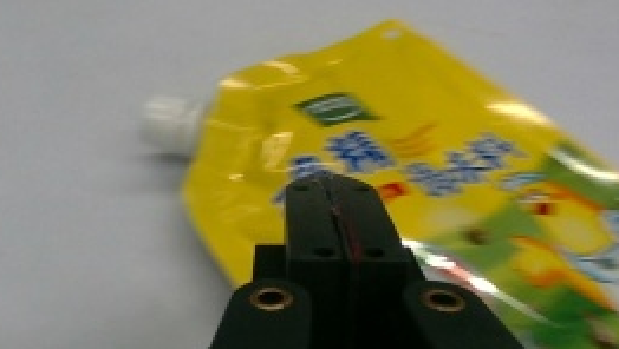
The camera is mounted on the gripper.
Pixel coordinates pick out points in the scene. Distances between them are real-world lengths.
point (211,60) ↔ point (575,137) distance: 17 centimeters
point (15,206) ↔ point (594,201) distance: 21 centimeters
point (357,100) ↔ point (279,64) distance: 4 centimeters
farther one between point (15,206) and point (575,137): Point (575,137)
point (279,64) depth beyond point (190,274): 6 centimeters
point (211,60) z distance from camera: 25 centimeters
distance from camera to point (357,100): 21 centimeters
